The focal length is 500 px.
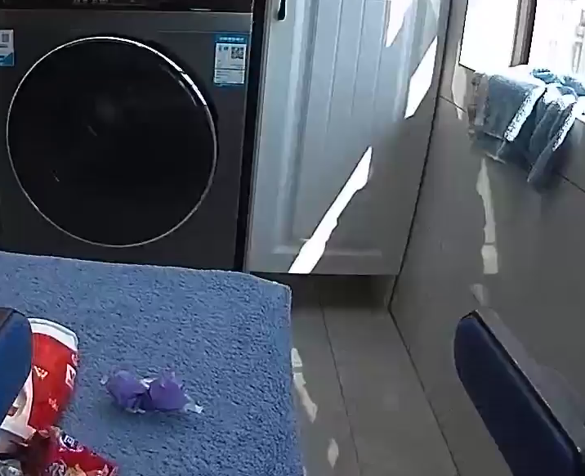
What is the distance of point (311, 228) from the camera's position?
1.216 m

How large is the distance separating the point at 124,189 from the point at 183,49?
332 millimetres

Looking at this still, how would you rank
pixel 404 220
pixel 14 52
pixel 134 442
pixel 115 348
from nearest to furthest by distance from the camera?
1. pixel 134 442
2. pixel 115 348
3. pixel 14 52
4. pixel 404 220

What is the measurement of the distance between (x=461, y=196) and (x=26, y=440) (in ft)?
2.918

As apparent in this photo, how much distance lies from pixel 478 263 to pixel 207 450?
691mm

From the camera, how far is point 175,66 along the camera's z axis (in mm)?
942

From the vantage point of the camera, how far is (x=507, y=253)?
807mm

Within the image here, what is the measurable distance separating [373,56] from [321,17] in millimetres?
144

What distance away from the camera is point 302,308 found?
1338mm

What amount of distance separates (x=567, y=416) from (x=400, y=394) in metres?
1.083

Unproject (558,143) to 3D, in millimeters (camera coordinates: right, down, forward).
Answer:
(377, -120, 630)

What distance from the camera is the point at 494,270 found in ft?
2.790

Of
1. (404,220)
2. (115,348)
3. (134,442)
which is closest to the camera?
(134,442)

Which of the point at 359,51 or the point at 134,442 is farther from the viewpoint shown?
the point at 359,51

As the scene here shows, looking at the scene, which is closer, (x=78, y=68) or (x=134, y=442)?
(x=134, y=442)

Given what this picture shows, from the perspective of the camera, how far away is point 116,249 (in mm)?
1123

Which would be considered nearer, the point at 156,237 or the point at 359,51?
the point at 359,51

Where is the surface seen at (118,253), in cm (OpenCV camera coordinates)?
(-40.4, 4.3, 112.7)

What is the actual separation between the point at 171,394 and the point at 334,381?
0.780 meters

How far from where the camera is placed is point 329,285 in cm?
142.3

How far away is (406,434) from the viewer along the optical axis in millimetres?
985

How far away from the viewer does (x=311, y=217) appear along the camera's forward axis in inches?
47.29

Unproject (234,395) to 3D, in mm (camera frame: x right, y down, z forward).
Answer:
(-48, 139, 426)
